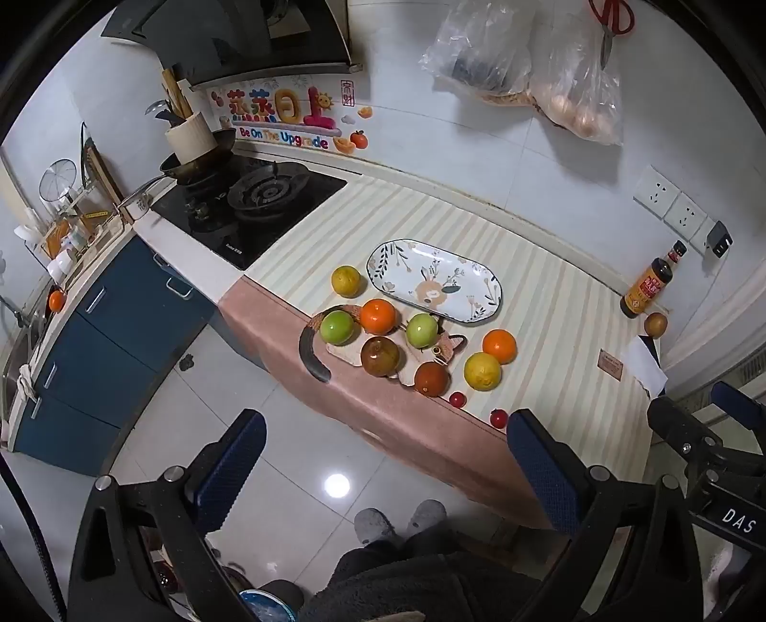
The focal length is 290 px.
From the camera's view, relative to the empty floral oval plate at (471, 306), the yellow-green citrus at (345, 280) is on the left.
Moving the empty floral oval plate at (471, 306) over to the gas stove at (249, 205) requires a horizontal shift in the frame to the left.
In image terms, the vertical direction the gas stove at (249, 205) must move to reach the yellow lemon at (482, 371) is down.
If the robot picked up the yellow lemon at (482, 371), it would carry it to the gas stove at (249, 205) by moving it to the left in the frame.
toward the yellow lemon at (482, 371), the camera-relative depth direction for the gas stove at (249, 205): closer
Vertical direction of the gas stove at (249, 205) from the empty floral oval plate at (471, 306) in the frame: up
